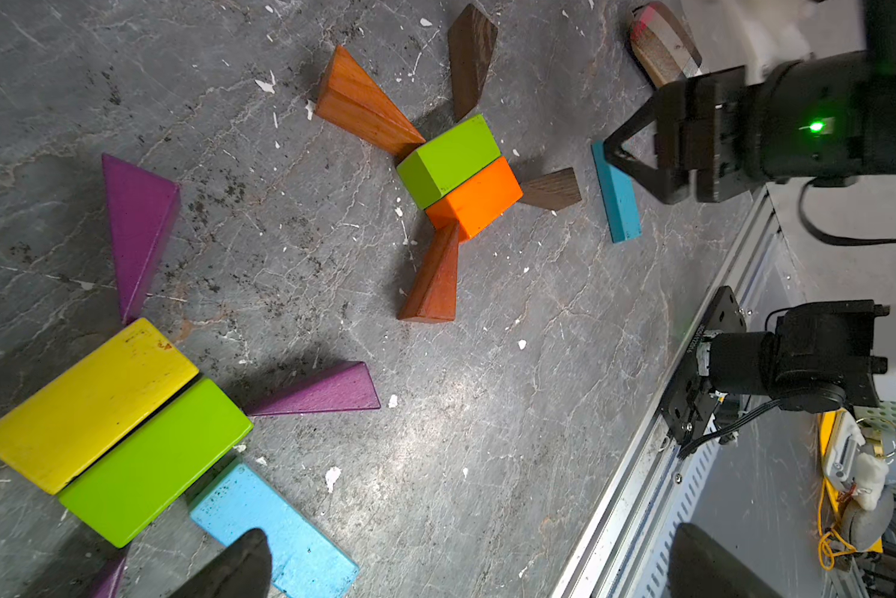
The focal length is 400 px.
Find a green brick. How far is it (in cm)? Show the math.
Position in the image: (161, 458)
Edges: (131, 433), (182, 492)
Size in pixels = √((182 − 131)² + (492 − 433)²) = 78 px
Physical size ≈ 2.9 cm
Distance from the camera = focal length × physical size ÷ size in pixels = 400 × 2.9 ÷ 78 = 14.9 cm
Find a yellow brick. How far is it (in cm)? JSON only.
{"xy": [53, 436], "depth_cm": 14.4}
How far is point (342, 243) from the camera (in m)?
0.237
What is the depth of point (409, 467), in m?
0.252
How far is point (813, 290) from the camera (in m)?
0.660
